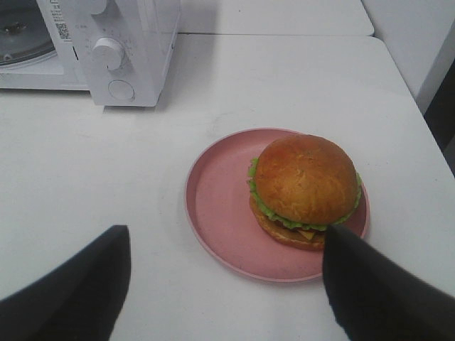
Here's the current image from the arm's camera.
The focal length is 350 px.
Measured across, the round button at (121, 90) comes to 3.4 cm.
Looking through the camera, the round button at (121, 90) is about 50.7 cm away.
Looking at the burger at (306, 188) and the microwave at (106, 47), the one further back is the microwave.
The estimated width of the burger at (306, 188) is 10.5 cm.
